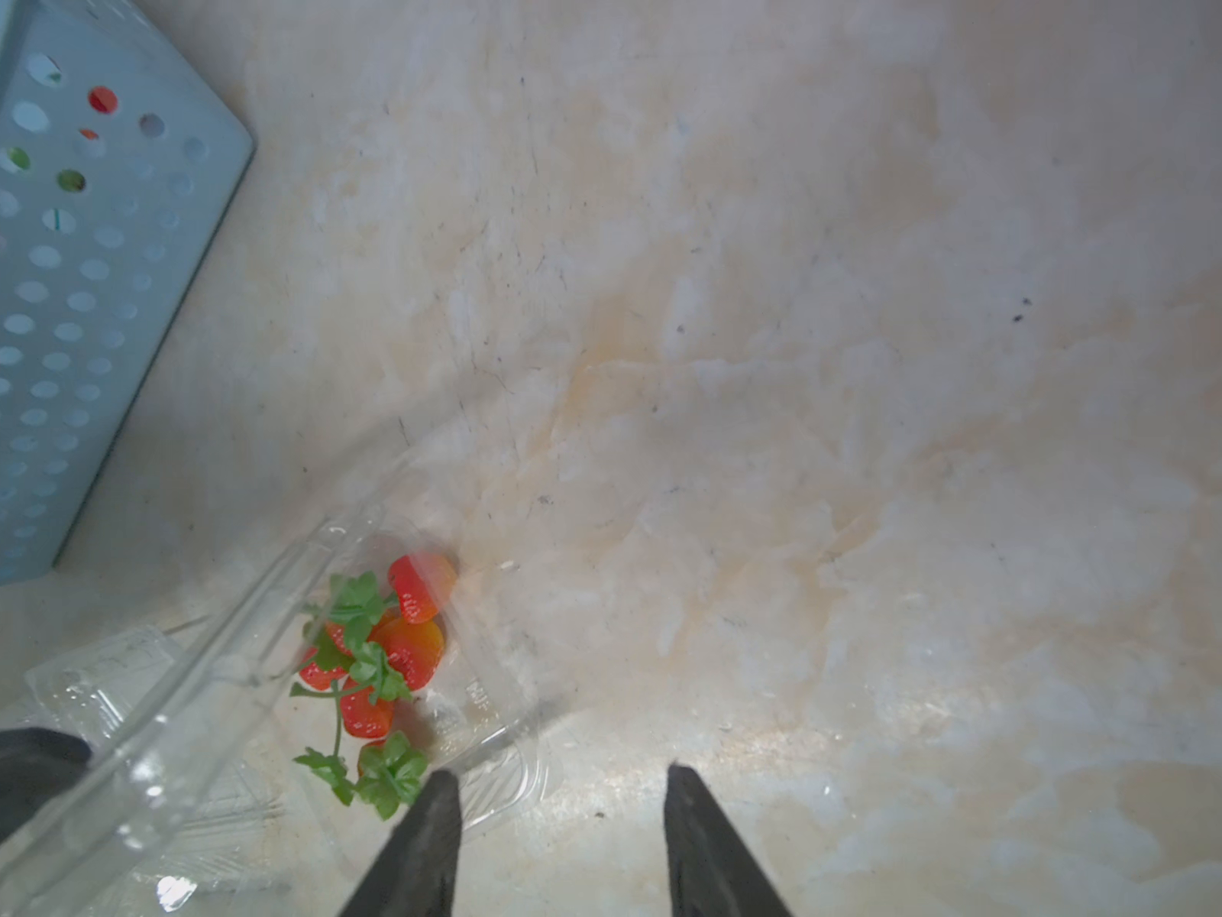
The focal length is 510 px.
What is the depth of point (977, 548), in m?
0.14
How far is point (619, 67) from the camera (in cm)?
16.0
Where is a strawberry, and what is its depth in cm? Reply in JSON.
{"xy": [419, 575], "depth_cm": 19.1}
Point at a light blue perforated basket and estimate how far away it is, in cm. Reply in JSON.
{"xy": [98, 150], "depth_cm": 17.8}
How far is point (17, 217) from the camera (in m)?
0.18
